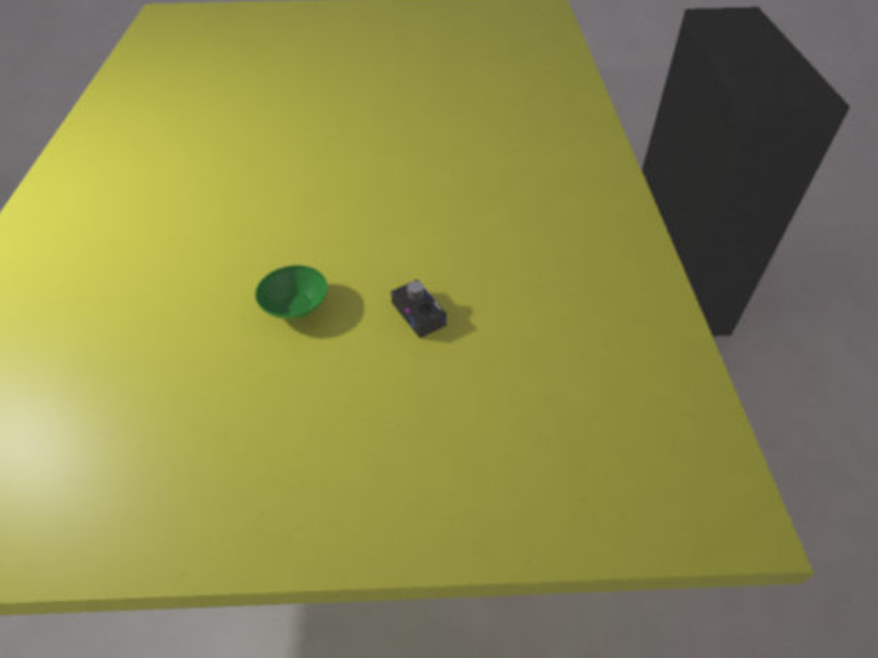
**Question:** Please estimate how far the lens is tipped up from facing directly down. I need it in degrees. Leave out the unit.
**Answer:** 41

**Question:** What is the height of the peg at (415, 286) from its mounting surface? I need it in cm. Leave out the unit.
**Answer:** 1.4

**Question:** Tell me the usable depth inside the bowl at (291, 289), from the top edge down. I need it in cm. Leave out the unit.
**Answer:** 2.9

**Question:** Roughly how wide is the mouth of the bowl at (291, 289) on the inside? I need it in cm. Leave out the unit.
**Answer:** 8.6

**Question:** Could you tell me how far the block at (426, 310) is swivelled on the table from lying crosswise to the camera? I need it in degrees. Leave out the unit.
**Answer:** 58

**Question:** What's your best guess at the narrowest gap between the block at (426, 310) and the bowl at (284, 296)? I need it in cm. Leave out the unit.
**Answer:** 7.9

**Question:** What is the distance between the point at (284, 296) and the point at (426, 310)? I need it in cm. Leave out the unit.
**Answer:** 18.9

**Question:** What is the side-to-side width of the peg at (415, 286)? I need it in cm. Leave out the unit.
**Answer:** 2.0

